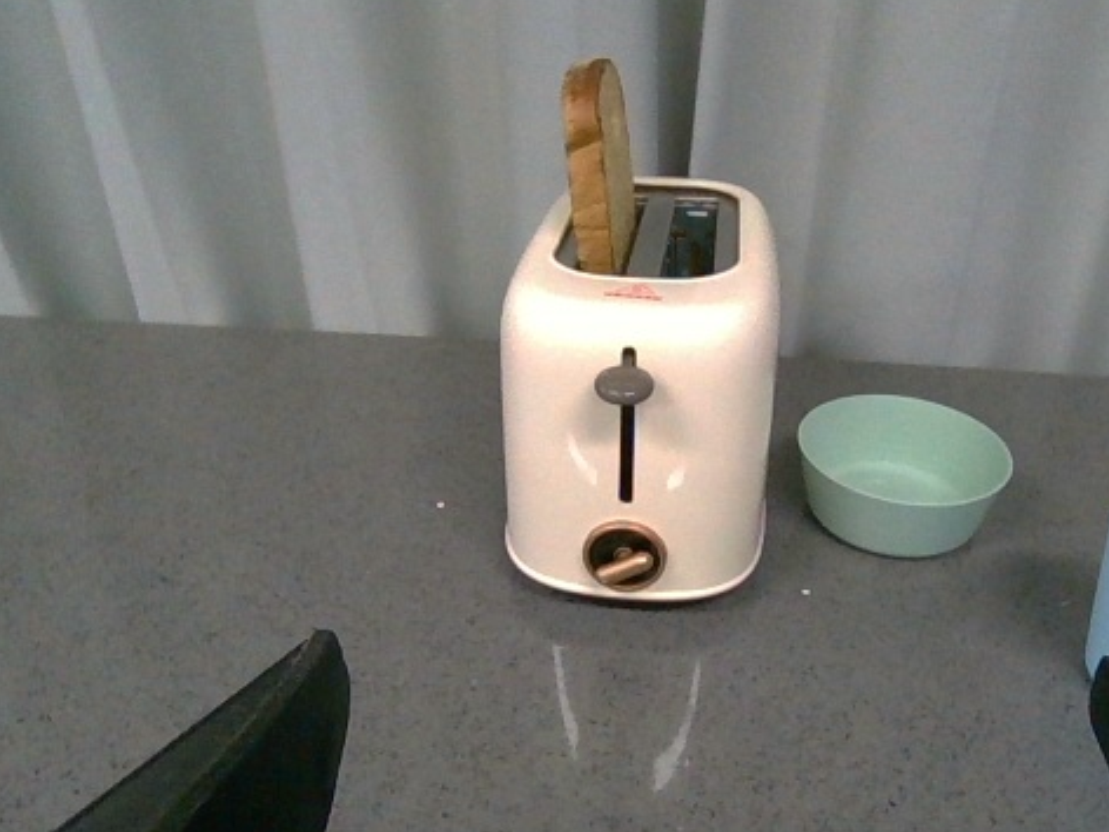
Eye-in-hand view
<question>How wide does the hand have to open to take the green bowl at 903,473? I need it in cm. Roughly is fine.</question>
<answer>~11 cm</answer>
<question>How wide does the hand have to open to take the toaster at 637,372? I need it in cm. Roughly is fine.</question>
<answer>~12 cm</answer>
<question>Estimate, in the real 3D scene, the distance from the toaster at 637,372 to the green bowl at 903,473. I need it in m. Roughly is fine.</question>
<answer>~0.26 m</answer>
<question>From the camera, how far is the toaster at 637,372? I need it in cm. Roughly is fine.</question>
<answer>~38 cm</answer>
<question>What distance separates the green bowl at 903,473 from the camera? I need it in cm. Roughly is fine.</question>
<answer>~58 cm</answer>
